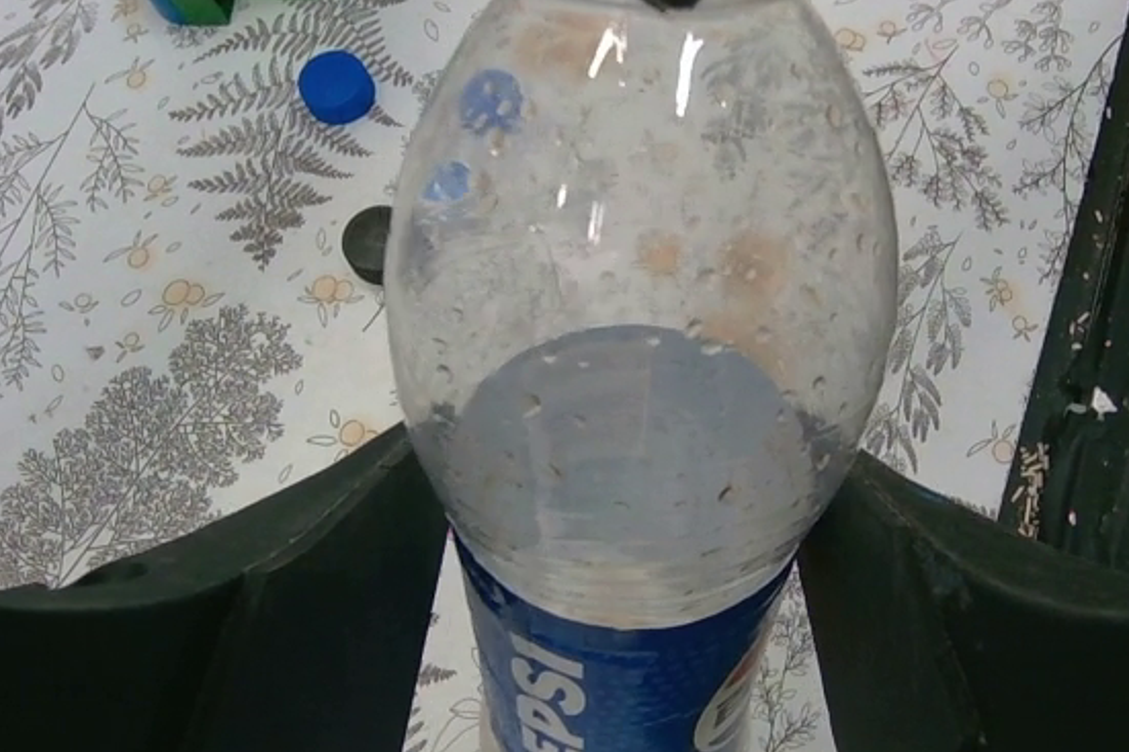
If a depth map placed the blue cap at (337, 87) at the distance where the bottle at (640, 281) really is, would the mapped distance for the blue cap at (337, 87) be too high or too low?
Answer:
too low
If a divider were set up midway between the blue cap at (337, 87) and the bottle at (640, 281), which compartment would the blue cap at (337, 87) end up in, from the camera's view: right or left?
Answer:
left
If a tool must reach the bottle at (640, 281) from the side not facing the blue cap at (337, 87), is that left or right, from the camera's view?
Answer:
right
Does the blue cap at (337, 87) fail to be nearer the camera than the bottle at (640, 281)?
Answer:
yes
